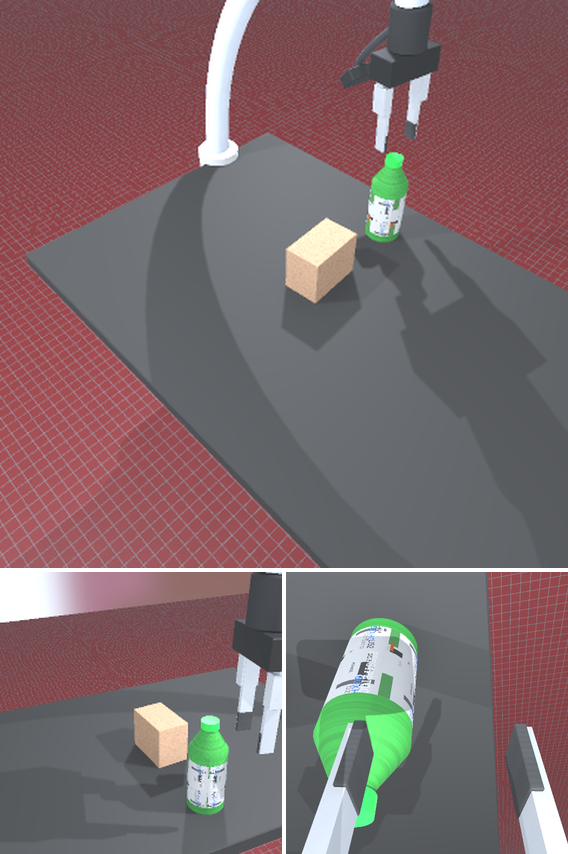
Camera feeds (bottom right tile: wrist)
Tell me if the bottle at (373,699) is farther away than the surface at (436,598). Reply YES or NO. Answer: NO
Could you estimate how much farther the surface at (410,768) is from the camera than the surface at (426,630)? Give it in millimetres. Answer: 171 mm
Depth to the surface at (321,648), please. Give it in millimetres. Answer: 274 mm
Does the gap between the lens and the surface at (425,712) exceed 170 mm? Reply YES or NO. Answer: YES
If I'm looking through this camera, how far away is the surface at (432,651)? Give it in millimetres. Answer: 274 mm
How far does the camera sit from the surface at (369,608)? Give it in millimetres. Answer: 243 mm
